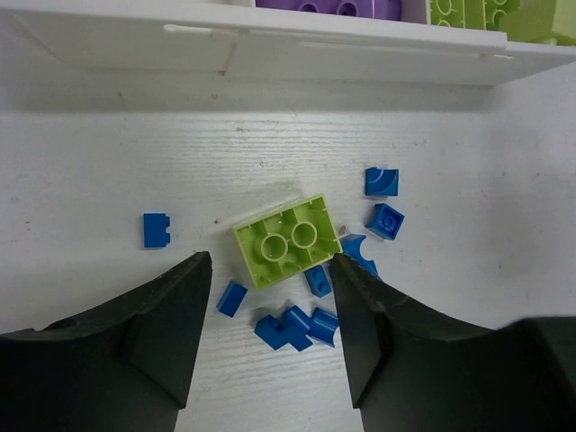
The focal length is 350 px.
1. For my lab report, what is the width of the stray lime-green brick? If it isn't there, say "N/A".
approximately 0.032 m
